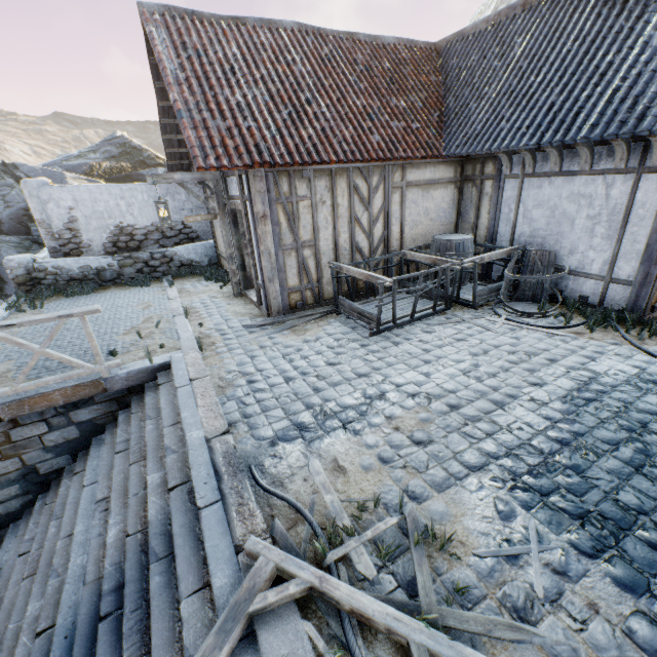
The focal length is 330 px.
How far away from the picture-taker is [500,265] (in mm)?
7473

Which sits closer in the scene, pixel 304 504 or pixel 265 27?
pixel 304 504

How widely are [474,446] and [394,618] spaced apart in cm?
192

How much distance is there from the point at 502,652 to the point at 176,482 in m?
3.08

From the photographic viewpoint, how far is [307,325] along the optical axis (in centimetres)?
663

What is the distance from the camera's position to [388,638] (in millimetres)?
2078

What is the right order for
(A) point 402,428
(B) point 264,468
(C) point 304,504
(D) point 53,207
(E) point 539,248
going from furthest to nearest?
(D) point 53,207
(E) point 539,248
(A) point 402,428
(B) point 264,468
(C) point 304,504

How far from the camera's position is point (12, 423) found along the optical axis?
4.99 metres

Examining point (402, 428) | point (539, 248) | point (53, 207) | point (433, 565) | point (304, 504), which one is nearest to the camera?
point (433, 565)

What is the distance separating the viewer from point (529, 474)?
10.2ft

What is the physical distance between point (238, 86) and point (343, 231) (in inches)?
135

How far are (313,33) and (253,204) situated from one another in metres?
5.21

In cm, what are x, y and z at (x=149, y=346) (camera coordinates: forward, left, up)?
(625, 341, -34)

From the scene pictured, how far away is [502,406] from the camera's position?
4.02 m

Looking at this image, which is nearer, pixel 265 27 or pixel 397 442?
pixel 397 442

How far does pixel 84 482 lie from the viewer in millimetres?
4727

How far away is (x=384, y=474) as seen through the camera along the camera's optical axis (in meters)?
3.21

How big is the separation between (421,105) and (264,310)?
247 inches

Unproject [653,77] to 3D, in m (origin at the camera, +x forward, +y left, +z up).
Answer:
(4.67, -4.62, 3.57)

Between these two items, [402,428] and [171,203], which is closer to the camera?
[402,428]

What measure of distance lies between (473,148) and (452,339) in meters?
4.13

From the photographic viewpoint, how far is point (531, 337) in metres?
5.57

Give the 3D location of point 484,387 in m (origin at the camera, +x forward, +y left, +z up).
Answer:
(4.38, -2.07, -0.79)
